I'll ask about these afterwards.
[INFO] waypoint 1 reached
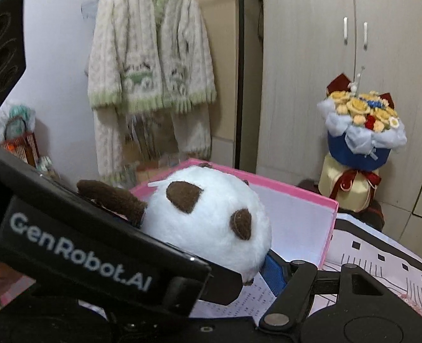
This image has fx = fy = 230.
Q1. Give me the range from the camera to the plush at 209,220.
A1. 0.110 m.

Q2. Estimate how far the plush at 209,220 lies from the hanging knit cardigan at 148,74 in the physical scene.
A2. 0.855 m.

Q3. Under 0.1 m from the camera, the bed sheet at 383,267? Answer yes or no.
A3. No.

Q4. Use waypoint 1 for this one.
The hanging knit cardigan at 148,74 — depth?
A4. 0.830 m.

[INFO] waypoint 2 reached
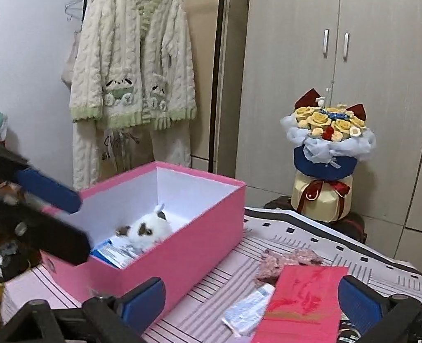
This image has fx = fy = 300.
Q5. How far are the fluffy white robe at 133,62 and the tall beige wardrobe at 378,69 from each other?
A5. 0.887 m.

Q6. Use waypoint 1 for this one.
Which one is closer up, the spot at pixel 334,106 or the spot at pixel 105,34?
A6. The spot at pixel 334,106.

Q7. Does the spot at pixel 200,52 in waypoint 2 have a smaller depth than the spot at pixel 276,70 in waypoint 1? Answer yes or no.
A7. No.

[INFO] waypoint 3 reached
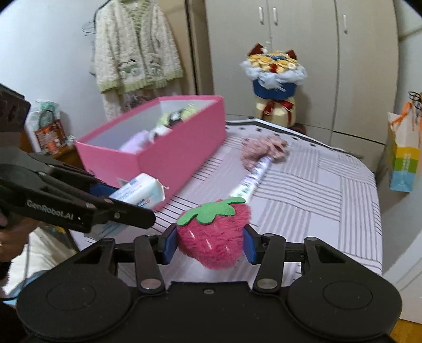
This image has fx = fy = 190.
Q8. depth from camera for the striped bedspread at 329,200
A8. 0.293 m.

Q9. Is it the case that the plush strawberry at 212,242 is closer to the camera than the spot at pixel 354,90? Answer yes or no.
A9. Yes.

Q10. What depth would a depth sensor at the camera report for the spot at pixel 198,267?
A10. 0.227 m.

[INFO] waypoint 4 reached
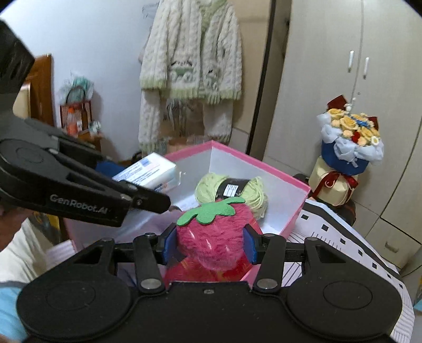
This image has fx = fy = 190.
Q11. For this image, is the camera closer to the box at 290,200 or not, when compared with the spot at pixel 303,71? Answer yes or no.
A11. Yes.

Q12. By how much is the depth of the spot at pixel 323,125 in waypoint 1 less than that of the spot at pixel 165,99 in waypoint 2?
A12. 0.540 m.

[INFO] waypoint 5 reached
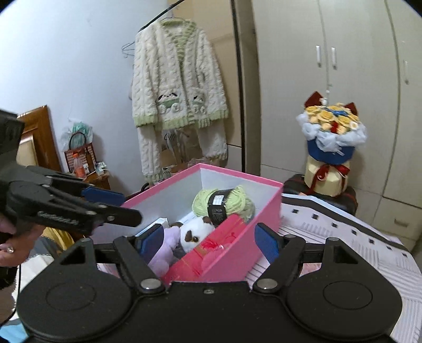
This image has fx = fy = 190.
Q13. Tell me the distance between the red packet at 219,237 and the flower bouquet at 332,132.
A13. 0.517 m.

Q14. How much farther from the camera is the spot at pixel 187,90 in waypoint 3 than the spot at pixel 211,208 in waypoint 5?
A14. 0.920 m.

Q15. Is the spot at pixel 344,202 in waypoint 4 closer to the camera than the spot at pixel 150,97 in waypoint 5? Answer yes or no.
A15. Yes.

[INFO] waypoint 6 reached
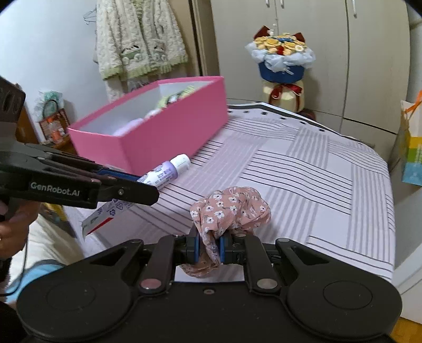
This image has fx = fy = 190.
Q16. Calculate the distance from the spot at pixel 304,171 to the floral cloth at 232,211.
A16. 0.230 m.

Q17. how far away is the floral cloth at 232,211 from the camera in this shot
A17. 0.117 m.

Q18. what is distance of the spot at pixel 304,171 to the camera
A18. 0.294 m.

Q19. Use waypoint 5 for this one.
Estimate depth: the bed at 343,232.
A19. 0.349 m.

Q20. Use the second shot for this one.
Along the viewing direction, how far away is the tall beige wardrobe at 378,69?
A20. 0.877 m.

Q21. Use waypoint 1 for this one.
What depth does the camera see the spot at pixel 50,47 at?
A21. 0.964 m.

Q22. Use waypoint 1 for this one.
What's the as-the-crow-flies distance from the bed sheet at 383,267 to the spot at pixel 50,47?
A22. 1.599 m.

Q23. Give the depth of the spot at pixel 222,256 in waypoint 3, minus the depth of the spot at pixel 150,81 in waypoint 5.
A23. -0.732 m.

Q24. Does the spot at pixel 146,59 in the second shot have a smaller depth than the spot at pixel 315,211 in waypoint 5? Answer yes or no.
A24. No.

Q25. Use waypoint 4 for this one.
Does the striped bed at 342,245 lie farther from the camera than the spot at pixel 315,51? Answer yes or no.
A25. No.

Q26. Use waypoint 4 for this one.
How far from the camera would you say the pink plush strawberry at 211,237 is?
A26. 0.124 m.

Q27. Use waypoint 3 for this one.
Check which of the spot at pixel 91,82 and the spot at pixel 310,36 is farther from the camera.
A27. The spot at pixel 91,82.

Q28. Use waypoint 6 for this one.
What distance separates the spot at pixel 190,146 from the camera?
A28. 0.338 m.

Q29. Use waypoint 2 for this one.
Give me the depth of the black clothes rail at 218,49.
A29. 0.941 m.

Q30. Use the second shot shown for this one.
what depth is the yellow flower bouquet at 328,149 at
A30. 0.772 m.

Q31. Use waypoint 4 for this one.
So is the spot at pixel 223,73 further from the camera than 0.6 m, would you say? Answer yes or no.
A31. Yes.

